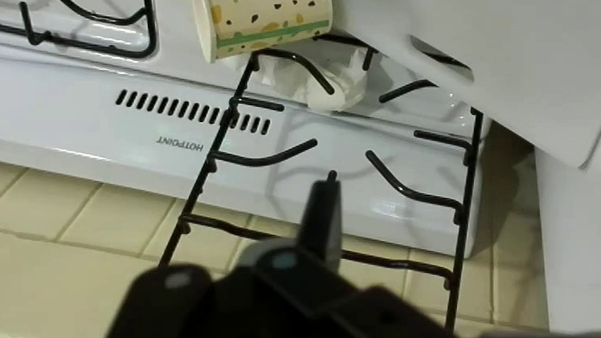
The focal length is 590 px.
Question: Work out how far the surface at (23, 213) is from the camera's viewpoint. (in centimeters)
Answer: 62.7

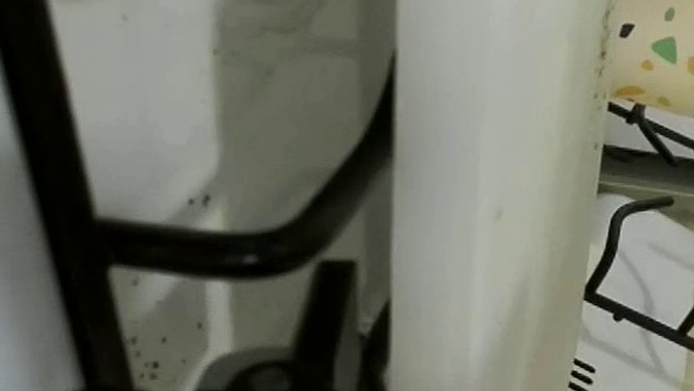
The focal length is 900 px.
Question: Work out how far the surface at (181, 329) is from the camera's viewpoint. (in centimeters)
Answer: 20.1

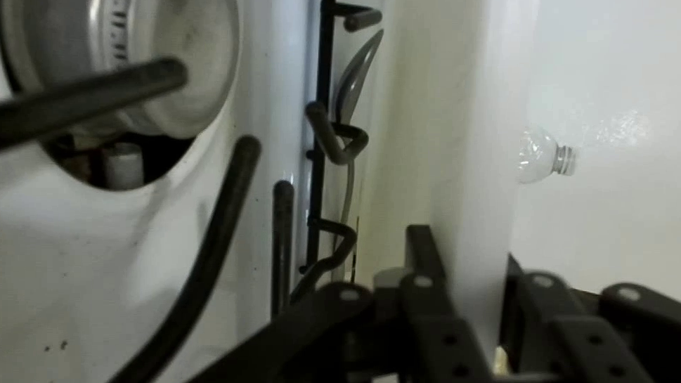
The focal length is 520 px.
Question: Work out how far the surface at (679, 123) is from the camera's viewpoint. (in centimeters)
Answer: 59.6

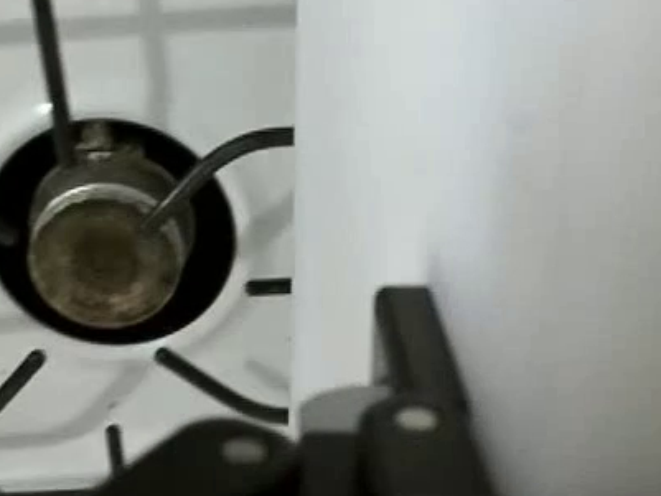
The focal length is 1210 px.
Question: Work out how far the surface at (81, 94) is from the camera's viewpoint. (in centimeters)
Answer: 45.7

